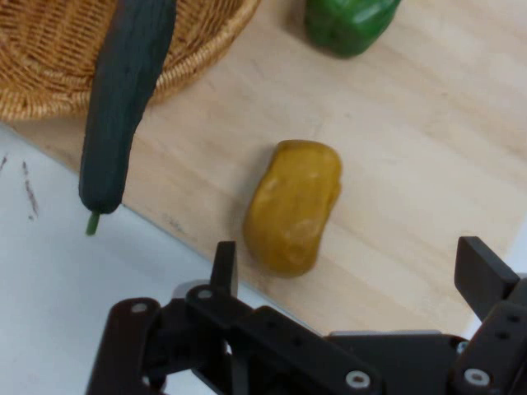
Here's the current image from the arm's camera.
width of the yellow pepper? Give it in cm.
It's about 4.9 cm across.

how big is the yellow pepper lengthwise
Give it in cm.
Approximately 8.9 cm.

What's the camera's distance to the yellow pepper? Give it in cm.
Its depth is about 30.8 cm.

